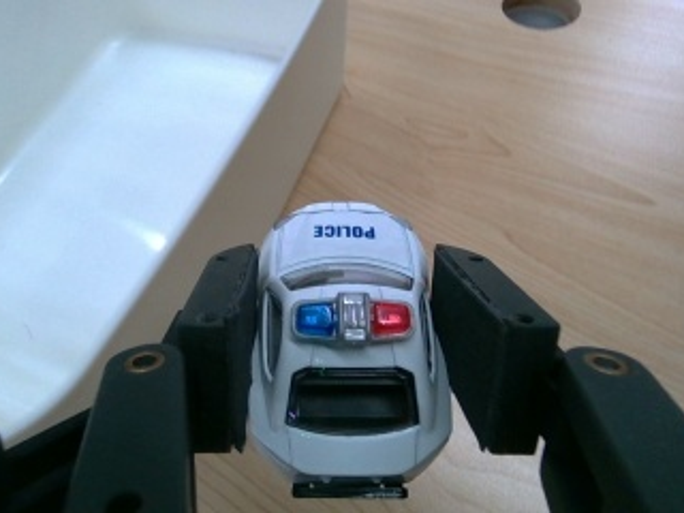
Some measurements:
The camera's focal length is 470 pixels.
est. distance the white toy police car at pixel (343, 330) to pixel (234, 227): 10.2 centimetres
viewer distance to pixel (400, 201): 24.8 centimetres
